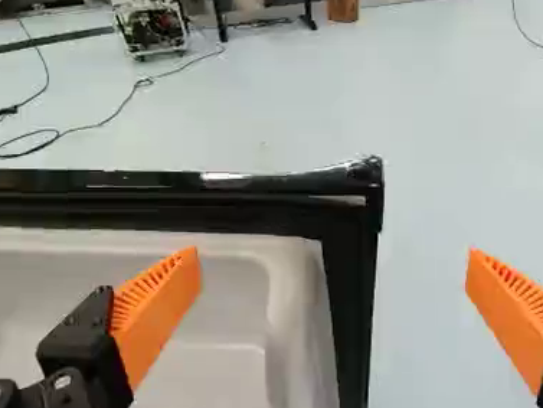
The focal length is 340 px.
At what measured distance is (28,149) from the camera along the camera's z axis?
2.070m

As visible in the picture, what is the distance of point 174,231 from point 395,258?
102.2 cm

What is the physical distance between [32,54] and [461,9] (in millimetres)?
4307

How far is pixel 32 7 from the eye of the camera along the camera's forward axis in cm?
490.3

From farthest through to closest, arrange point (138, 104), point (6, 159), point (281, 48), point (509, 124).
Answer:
point (281, 48)
point (138, 104)
point (6, 159)
point (509, 124)

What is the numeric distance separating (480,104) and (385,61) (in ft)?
2.960

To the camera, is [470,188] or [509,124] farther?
[509,124]

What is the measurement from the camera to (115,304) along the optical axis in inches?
5.75

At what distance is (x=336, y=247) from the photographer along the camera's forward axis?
0.208m

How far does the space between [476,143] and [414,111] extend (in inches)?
16.67

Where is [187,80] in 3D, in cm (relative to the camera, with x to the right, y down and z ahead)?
(-58.8, -89.9, 257.6)

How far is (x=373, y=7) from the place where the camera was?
3657 mm

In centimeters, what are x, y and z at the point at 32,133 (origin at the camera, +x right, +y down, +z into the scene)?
(-134.9, -41.5, 221.8)

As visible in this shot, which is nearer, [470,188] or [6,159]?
[470,188]

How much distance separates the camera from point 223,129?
196.3cm

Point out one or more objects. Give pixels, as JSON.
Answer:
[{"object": "fridge door", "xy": [337, 179]}]

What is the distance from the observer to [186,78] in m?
2.602

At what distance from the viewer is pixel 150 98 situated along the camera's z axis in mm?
2404
